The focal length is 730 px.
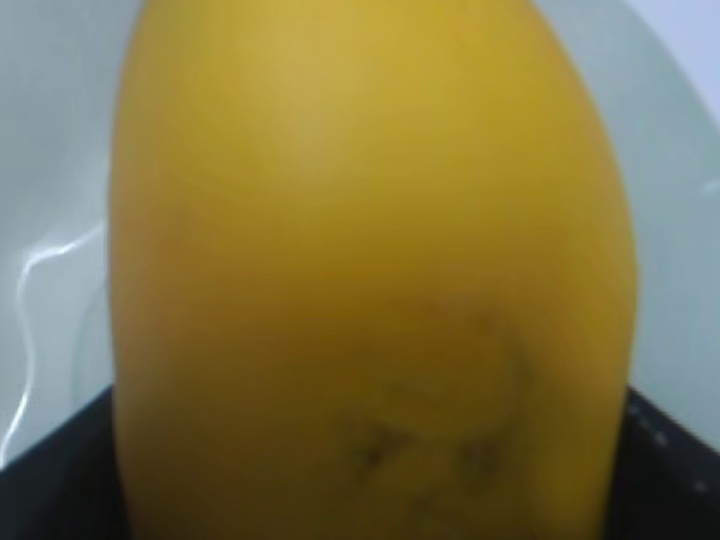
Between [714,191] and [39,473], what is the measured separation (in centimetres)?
18.4

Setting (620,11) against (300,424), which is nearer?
(300,424)

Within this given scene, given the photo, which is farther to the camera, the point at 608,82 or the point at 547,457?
the point at 608,82

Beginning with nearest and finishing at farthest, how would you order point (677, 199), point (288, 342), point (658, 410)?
point (288, 342)
point (658, 410)
point (677, 199)

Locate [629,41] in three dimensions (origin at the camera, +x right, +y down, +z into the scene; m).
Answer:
(0.079, -0.067, 0.212)

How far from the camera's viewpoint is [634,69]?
210mm

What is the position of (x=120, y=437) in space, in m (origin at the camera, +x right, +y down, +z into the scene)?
(-0.030, 0.021, 0.095)

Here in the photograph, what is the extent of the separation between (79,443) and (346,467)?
1.32 inches

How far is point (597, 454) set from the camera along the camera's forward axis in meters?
0.102

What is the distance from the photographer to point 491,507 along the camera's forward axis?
87 mm

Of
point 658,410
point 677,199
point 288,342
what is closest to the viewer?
point 288,342

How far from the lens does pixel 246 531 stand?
8.4cm

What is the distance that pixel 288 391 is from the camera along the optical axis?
0.263ft

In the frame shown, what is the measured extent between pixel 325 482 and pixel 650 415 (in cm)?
4.5

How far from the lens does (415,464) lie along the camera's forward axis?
0.270ft

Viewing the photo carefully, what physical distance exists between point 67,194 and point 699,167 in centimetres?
16.6

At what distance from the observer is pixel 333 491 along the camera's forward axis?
0.269 feet

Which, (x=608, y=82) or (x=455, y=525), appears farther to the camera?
(x=608, y=82)

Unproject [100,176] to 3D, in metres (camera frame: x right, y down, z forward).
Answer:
(-0.060, -0.022, 0.170)

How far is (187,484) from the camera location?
86mm

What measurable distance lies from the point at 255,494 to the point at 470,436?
0.080 feet

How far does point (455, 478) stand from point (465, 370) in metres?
0.012

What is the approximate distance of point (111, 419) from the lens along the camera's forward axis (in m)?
0.096
